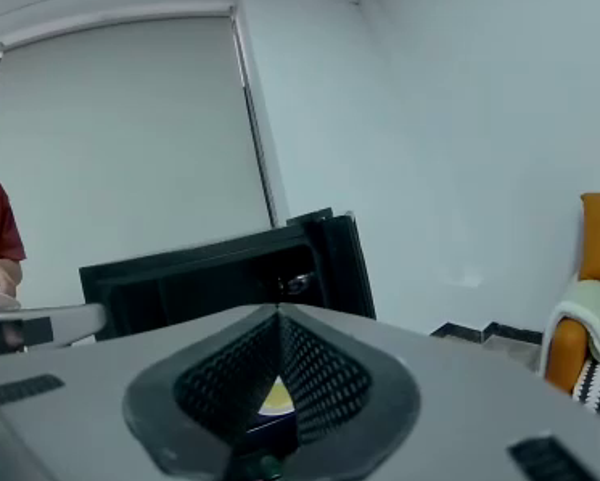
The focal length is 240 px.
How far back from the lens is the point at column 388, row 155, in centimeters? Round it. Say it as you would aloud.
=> one hundred thirty-seven centimetres
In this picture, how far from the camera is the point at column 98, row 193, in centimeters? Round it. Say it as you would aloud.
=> ninety-eight centimetres
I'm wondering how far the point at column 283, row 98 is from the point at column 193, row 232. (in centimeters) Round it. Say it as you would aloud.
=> eighty-five centimetres
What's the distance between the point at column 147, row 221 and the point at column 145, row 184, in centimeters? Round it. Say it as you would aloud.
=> nineteen centimetres
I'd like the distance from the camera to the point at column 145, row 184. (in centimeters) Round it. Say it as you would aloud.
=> one hundred eight centimetres
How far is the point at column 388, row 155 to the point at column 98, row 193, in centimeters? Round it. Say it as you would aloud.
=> one hundred sixty-three centimetres
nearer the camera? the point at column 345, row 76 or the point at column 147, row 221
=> the point at column 147, row 221
